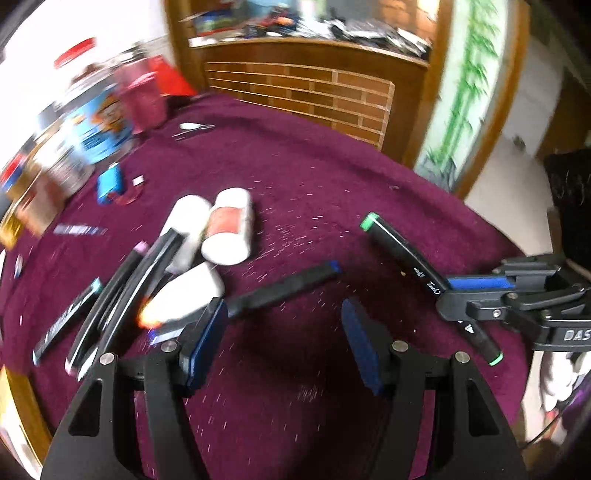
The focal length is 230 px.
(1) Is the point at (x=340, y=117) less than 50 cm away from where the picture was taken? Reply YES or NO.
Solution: NO
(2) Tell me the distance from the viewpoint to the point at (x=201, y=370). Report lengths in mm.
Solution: 72 mm
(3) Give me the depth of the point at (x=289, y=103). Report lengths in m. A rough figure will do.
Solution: 0.81 m
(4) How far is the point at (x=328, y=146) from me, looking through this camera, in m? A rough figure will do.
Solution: 0.26 m
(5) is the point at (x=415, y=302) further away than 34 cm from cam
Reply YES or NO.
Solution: NO
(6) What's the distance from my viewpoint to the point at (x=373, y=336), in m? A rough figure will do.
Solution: 0.08 m
